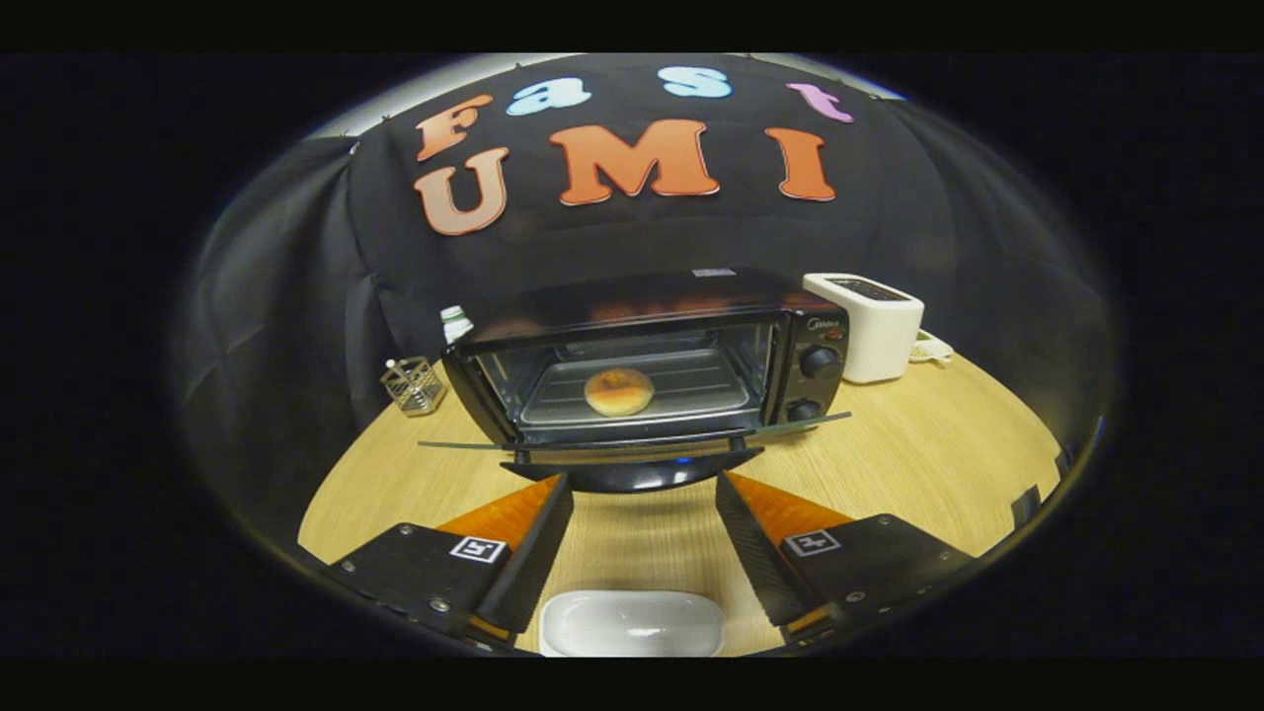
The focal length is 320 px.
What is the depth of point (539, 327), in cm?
28.7
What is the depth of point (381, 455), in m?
0.399
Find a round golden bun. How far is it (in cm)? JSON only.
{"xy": [616, 388], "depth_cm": 32.6}
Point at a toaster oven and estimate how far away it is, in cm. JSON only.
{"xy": [616, 322], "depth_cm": 27.1}
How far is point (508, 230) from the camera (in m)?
0.637
